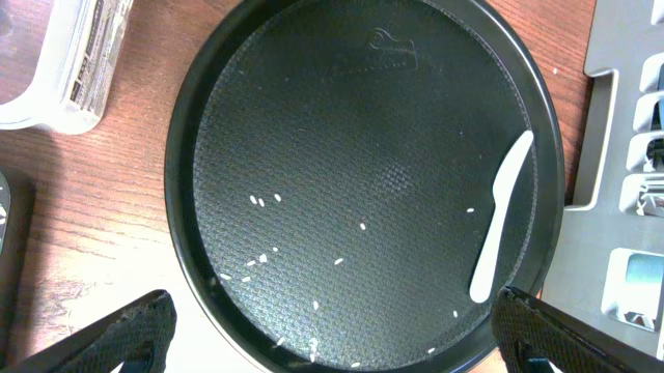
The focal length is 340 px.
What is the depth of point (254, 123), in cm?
25.1
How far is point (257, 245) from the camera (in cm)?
25.2
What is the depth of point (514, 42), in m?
0.314
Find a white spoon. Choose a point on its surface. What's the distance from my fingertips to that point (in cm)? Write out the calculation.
Where the fingertips would meet: at (331, 306), depth ≈ 9.5 cm
White spoon: at (513, 162), depth ≈ 33.0 cm
Ahead = object depth − fingertip depth = 33.0 − 9.5 = 23.5 cm
Right of the fingertips ≈ 17.6 cm
Down from the fingertips ≈ -5.8 cm
Distance = √(ahead² + right² + down²) = √(23.5² + 17.6² + (-5.8)²) = 29.9 cm
